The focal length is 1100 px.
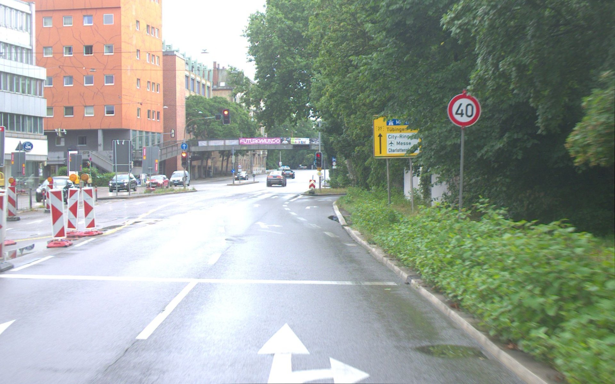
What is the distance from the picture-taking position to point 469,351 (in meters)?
12.0

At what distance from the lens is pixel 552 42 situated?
15.3 meters

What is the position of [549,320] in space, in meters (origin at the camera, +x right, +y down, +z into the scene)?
(1.98, 1.07, 8.90)

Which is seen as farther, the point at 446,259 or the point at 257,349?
the point at 446,259

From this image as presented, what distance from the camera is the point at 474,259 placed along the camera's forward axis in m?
12.0

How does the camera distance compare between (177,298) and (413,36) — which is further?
(413,36)

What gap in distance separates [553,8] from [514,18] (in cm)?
149

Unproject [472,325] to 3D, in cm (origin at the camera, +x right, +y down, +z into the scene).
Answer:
(175, 142, 1144)

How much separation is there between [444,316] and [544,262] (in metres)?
3.52

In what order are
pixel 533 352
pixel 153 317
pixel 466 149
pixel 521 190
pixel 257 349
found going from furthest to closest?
pixel 521 190 → pixel 466 149 → pixel 153 317 → pixel 257 349 → pixel 533 352

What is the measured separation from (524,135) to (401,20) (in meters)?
3.82

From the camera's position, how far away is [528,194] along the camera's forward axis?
27.0 metres

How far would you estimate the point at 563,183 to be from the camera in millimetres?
26452

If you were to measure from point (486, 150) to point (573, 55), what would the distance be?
8.50 meters

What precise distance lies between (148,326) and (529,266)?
4.36m

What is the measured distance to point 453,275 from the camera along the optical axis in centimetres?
1321

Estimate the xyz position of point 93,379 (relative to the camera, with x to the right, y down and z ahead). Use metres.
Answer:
(-1.62, 1.45, 8.34)

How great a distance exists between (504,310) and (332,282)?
7.59 meters

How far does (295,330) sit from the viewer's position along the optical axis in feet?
37.4

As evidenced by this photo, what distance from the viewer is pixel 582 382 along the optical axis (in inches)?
273

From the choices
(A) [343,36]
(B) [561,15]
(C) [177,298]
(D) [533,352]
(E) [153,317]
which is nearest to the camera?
(D) [533,352]

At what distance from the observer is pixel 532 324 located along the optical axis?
926cm

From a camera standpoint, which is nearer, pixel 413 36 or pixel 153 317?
pixel 153 317
